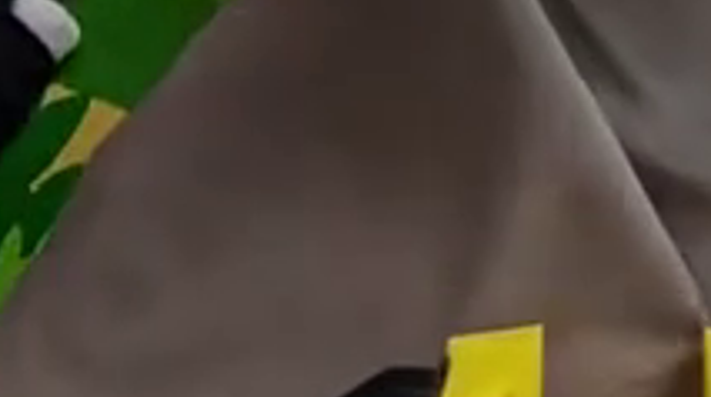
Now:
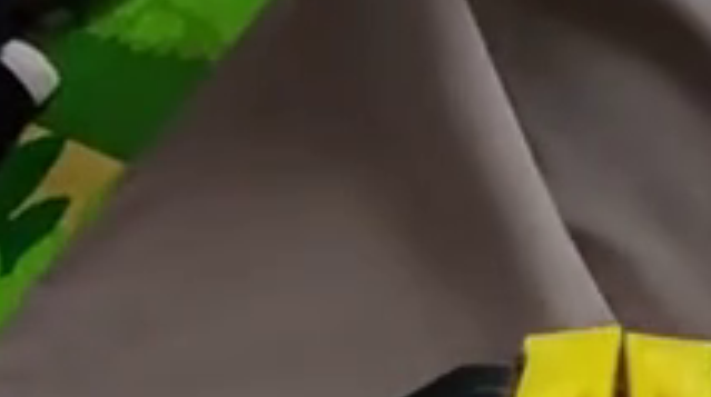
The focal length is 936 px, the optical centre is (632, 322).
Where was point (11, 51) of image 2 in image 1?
[25, 4]
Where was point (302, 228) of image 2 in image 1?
[350, 189]
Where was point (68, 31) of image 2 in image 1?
out of view
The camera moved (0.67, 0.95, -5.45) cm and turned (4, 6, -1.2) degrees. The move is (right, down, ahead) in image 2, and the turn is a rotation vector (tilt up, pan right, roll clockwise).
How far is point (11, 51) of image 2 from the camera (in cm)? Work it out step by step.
Same point in image 1: (25, 4)
Lens distortion: too large to triangulate
Estimated depth ≈ 32.5 cm
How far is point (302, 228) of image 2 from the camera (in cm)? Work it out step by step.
Same point in image 1: (350, 189)
Lens distortion: too large to triangulate
Estimated depth ≈ 29.0 cm
